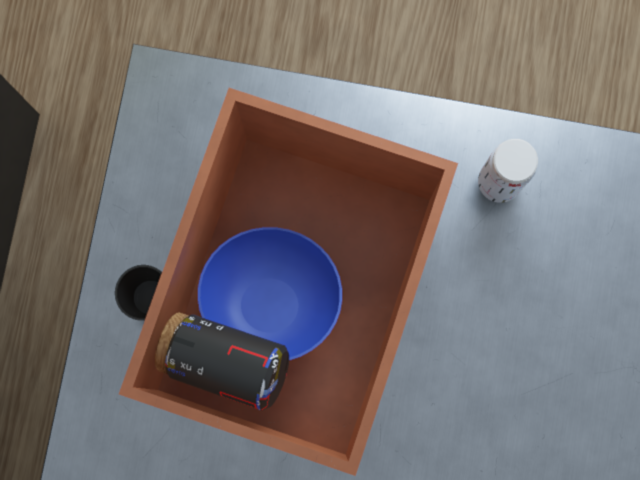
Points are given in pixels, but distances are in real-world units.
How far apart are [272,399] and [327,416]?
0.649ft

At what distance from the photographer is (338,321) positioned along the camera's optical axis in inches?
64.90

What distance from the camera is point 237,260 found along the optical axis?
1588 mm

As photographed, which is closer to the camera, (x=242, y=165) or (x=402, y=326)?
(x=402, y=326)

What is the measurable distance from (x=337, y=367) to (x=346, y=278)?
0.409 feet

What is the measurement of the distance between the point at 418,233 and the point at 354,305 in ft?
0.446

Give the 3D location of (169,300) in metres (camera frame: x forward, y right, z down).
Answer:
(1.480, -0.188, 0.076)

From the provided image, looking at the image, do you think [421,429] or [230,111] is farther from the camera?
[421,429]

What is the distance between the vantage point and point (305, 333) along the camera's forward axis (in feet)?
5.120

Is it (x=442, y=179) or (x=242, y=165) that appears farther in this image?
(x=242, y=165)

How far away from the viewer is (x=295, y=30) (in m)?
2.412

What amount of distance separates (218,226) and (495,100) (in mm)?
915

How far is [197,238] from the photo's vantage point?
5.044 ft

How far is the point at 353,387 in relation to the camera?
1636 millimetres

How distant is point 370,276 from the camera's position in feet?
5.437

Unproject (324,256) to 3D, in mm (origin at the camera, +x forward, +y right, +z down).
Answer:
(1568, 6, 22)

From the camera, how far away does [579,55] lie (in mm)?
2402
